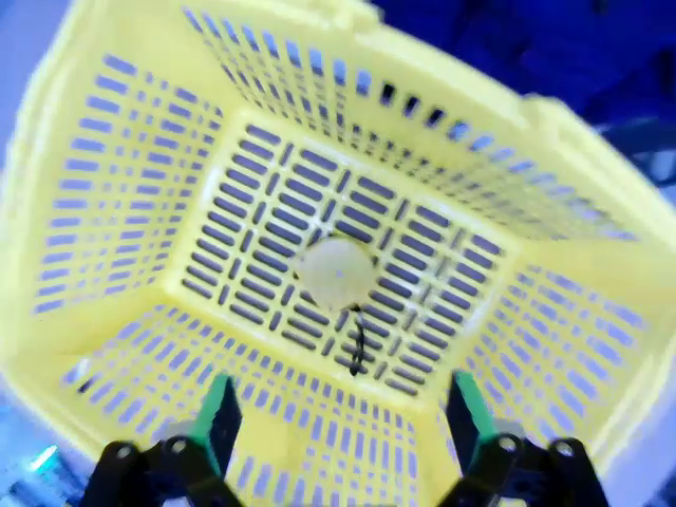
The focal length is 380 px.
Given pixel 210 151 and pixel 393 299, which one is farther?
pixel 393 299

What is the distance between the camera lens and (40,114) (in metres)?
0.137

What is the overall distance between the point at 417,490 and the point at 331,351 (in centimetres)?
14.5

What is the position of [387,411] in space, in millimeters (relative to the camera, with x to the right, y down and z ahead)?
(45, 135, 331)

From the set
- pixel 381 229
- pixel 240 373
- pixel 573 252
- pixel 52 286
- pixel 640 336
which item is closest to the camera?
pixel 640 336

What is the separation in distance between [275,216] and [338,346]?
5.07 inches

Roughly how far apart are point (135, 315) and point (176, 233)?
0.262ft

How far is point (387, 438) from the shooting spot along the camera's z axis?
29.4 cm

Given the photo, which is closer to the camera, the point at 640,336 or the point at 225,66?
the point at 640,336

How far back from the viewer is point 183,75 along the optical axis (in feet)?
0.700

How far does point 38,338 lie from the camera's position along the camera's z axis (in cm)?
19.4

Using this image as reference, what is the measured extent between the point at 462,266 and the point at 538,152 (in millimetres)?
189

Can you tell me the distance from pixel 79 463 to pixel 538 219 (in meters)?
0.858

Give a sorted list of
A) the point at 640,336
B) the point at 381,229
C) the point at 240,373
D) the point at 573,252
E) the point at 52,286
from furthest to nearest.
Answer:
the point at 381,229 → the point at 240,373 → the point at 573,252 → the point at 52,286 → the point at 640,336

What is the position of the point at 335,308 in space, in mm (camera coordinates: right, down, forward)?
(-2, 37, 310)

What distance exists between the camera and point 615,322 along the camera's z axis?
0.591 ft

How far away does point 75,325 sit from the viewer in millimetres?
227

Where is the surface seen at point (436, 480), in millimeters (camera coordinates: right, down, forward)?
(76, 167, 256)

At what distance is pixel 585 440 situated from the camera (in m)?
0.162

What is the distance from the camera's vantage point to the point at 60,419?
0.171m

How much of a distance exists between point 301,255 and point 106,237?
0.527 ft

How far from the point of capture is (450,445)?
282mm

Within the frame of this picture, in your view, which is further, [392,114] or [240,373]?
[240,373]
